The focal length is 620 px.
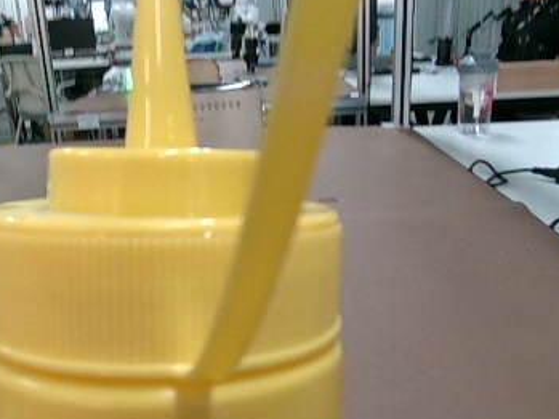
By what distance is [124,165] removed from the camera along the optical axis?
8.1 cm

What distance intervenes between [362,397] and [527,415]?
4.83 inches

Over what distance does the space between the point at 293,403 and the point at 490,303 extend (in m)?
0.628

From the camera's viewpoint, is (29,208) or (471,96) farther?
(471,96)

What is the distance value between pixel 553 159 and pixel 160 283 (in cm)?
135.0

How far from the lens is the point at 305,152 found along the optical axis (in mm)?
67

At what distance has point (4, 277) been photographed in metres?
0.077

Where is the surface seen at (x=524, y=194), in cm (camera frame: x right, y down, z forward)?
(39.9, -2.4, 105.9)

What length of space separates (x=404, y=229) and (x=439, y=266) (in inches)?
5.52

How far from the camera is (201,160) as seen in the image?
3.21 inches

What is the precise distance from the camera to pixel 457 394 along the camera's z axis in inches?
19.97

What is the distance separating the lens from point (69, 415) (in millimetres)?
74

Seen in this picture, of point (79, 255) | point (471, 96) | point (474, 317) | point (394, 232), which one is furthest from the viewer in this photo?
point (471, 96)

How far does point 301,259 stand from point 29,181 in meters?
1.285

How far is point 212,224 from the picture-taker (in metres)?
0.077

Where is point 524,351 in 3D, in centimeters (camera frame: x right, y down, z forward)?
(21.8, 12.8, 57.0)

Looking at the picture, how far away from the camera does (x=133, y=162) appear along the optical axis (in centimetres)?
8.1

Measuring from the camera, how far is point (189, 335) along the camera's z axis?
0.075m

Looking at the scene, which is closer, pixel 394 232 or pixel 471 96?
pixel 394 232

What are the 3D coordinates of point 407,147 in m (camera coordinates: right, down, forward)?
(0.282, -0.136, 1.426)

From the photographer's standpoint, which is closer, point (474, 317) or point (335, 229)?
point (335, 229)

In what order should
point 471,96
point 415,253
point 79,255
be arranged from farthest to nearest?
point 471,96 → point 415,253 → point 79,255

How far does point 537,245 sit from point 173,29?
0.800 m
